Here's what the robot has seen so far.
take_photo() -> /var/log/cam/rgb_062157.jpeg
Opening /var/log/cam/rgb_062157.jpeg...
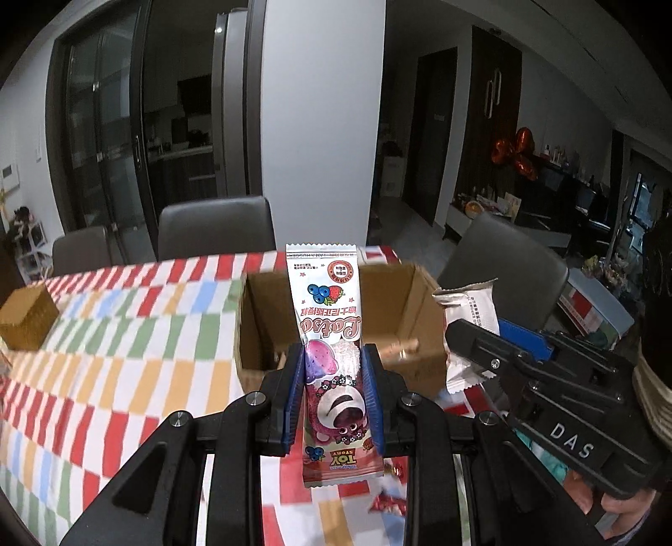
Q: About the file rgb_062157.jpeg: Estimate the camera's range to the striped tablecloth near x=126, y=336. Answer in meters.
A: 0.38 metres.
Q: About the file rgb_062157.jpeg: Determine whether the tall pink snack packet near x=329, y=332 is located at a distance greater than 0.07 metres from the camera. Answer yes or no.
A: Yes.
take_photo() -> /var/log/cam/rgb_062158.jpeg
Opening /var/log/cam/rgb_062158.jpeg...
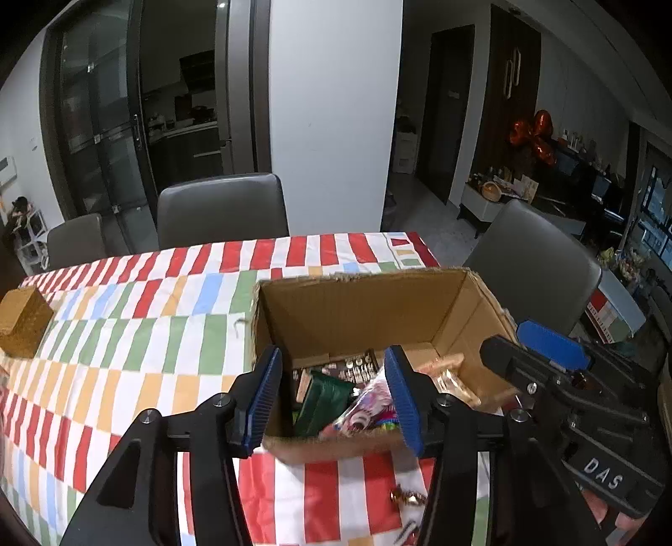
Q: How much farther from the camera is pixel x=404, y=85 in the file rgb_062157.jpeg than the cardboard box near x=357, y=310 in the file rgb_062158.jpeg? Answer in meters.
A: 2.32 metres.
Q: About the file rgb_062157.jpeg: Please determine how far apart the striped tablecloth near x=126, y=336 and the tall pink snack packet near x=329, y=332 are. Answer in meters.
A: 0.48 metres.
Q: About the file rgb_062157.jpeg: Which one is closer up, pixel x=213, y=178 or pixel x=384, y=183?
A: Pixel x=213, y=178.
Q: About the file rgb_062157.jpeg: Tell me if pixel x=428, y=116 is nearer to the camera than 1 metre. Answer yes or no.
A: No.
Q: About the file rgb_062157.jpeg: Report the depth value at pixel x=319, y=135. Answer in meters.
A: 1.13 metres.
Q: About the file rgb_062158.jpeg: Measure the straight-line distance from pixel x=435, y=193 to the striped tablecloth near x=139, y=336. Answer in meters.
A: 3.10 metres.
